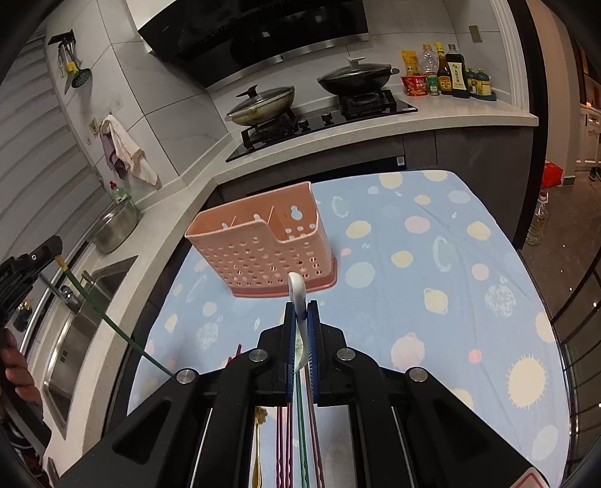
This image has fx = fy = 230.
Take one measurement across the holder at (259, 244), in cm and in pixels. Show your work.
Actual span ≈ 15.9 cm
Edges: (247, 197), (274, 297)
Apparent span = √((274 − 247)² + (297 − 197)²) = 104 px
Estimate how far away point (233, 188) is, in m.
0.82
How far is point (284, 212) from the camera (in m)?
0.32
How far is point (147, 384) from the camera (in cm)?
30.0
